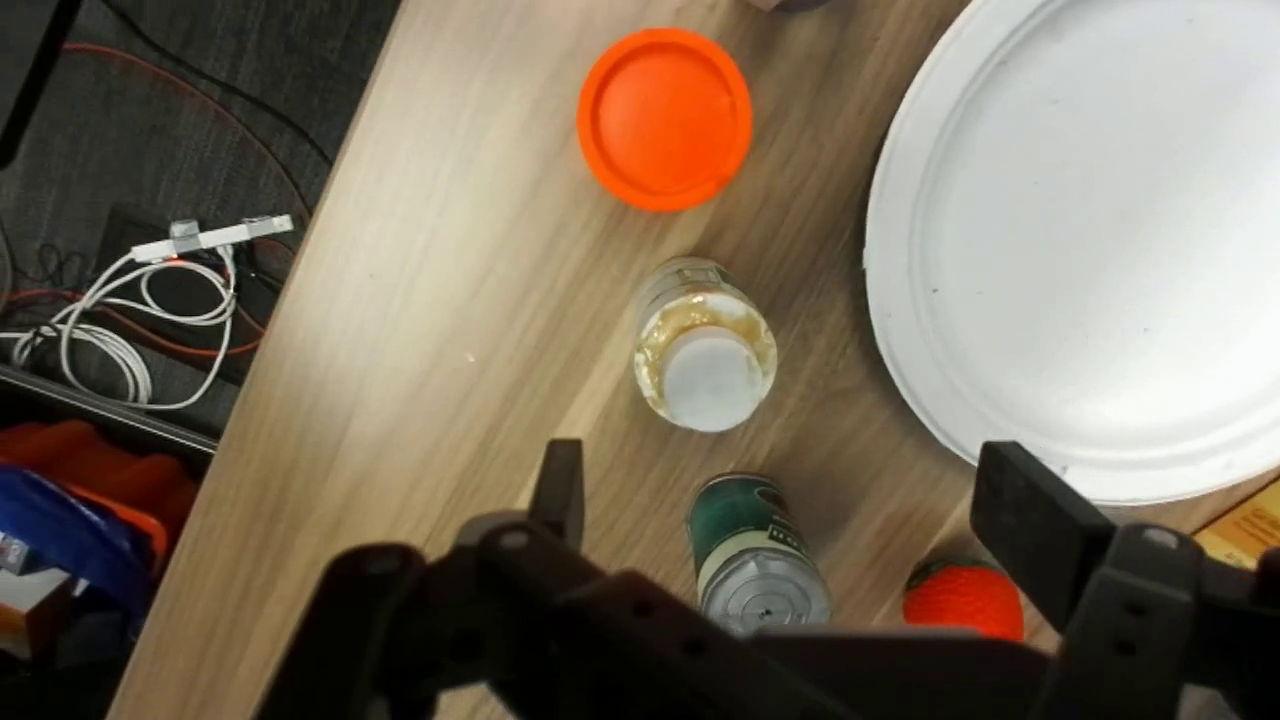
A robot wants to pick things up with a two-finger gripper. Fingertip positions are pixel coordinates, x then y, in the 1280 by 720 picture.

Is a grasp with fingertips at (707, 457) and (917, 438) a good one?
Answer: No

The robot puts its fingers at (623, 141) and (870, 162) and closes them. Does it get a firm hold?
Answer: No

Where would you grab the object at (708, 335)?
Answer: [[599, 369], [800, 309]]

